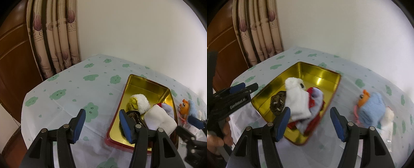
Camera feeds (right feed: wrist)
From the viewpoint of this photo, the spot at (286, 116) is 9.3 centimetres away.
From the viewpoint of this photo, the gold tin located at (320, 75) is 29.0 centimetres away.
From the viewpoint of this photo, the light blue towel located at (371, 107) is 12.8 centimetres away.
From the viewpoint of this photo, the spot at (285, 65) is 39.0 centimetres away.
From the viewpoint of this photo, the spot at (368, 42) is 26.4 centimetres away.
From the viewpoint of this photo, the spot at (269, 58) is 47.9 centimetres away.
